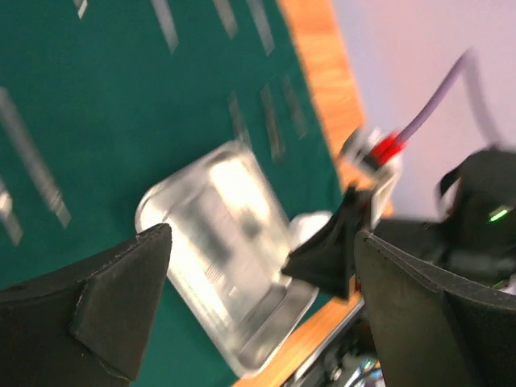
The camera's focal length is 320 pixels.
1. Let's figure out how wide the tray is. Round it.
approximately 6 inches
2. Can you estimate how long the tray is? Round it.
approximately 9 inches
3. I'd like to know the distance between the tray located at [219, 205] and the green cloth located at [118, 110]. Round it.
approximately 6 inches
